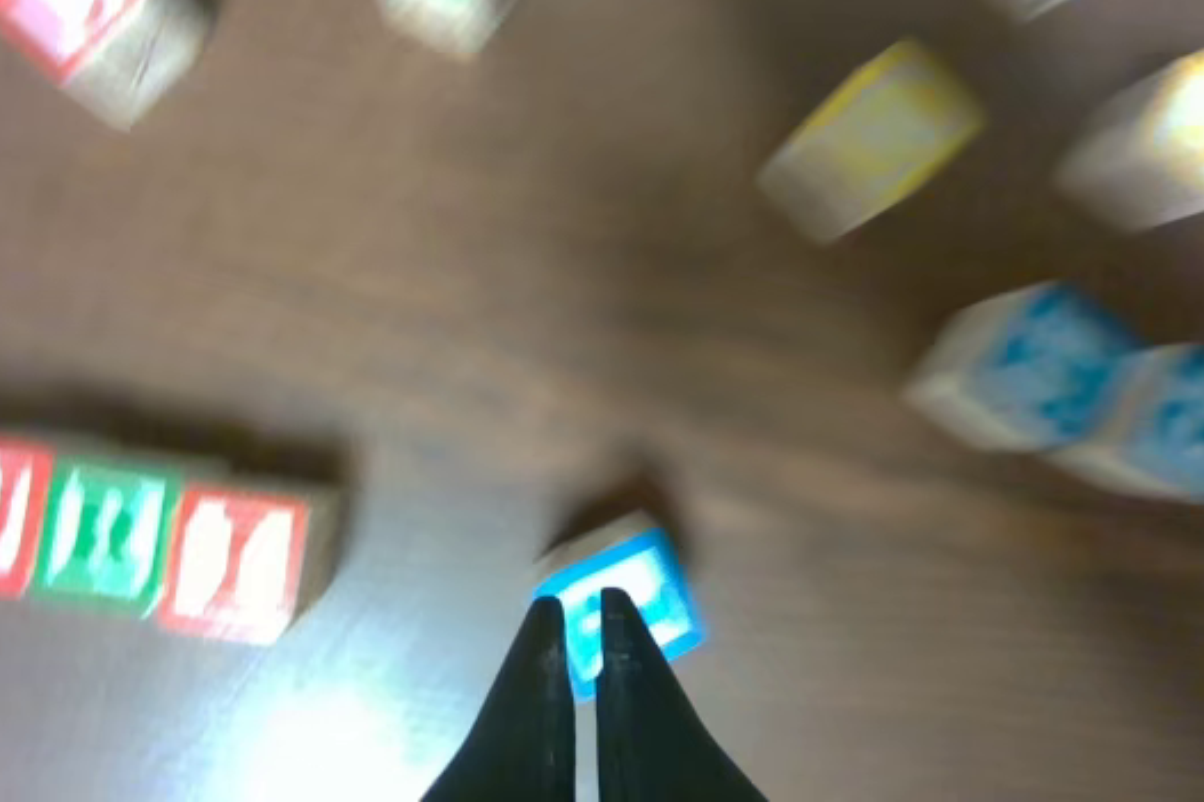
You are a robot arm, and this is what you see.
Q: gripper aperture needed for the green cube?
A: 2.9 cm.
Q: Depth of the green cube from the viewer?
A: 17.1 cm.
